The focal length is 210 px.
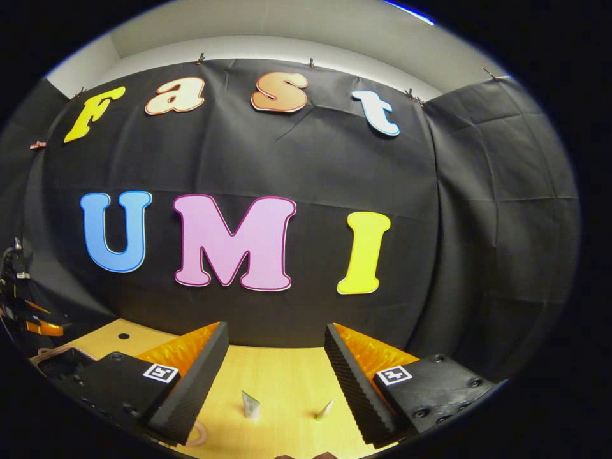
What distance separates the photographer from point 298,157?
54.7cm

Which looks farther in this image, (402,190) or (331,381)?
(402,190)

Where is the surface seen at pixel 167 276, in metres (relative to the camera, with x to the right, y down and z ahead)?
(-0.413, 0.164, 0.496)

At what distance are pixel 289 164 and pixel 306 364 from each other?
0.678m

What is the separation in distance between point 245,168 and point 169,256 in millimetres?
371

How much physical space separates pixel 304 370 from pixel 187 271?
481 mm

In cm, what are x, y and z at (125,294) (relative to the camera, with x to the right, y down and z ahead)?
(-61.1, 25.5, 46.1)

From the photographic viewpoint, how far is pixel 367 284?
1.968ft

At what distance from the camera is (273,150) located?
21.09 inches

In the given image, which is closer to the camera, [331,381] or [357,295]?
[331,381]

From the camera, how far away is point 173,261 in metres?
0.501

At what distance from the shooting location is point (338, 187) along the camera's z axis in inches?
22.28

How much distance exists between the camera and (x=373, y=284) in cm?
60.5

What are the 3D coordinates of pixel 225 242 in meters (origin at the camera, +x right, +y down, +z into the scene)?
(-0.213, 0.040, 0.516)

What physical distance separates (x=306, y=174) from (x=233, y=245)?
0.301 meters

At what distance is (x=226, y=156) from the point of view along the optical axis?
1.688 feet

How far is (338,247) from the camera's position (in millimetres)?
581

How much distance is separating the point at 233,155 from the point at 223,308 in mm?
513

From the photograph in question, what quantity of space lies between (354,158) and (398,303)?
568 mm

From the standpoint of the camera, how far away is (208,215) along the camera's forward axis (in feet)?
1.661
